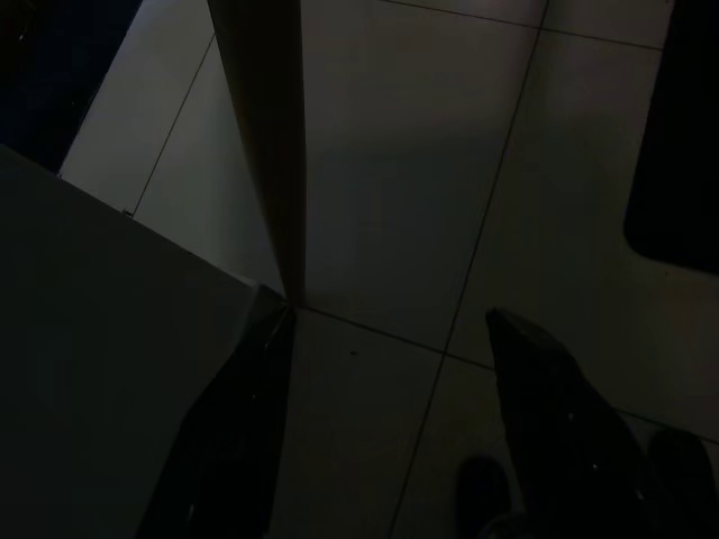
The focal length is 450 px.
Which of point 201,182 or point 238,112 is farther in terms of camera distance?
point 201,182

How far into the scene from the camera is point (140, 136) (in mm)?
866

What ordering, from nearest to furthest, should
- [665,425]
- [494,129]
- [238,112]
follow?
[238,112], [665,425], [494,129]

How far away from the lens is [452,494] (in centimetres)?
63.0

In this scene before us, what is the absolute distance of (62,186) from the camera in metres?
0.307

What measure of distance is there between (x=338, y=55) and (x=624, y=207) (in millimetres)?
568

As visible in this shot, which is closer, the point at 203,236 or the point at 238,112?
the point at 238,112

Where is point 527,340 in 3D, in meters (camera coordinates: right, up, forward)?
(0.034, -0.014, 0.091)

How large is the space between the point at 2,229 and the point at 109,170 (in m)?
0.669

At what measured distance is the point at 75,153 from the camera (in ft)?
2.906

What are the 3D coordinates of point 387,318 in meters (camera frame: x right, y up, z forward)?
(0.042, -0.075, 0.708)

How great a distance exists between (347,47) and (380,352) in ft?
1.875

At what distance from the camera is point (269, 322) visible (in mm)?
97

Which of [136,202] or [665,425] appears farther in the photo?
[136,202]

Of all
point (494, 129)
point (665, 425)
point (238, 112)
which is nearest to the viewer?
point (238, 112)

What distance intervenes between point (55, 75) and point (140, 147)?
270 mm

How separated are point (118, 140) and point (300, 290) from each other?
0.517 meters

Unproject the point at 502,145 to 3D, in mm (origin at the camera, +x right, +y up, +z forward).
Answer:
(243, 213, 763)

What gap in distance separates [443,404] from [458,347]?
8.8cm

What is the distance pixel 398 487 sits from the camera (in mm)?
642

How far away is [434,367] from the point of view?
0.679 m

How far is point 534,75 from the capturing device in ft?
2.598

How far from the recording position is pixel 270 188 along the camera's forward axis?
1.279ft
